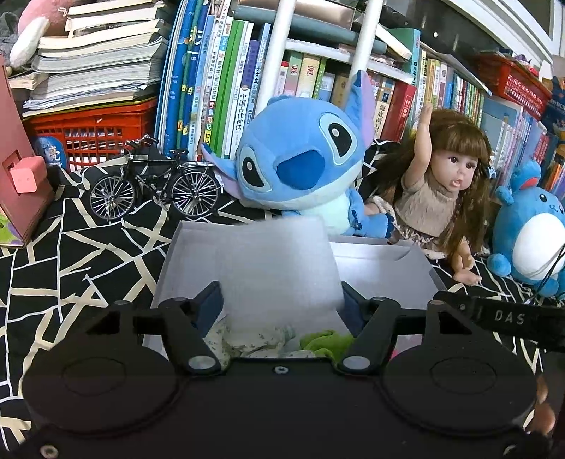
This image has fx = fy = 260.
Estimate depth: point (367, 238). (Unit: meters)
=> about 0.312 metres
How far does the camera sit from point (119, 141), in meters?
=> about 0.289 metres
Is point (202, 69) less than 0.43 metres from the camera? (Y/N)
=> Y
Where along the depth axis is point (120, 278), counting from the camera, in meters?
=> about 0.227 metres
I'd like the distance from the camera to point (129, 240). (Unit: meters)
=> about 0.271 metres
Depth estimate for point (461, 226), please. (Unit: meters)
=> about 0.329 metres
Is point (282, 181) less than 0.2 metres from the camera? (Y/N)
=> N
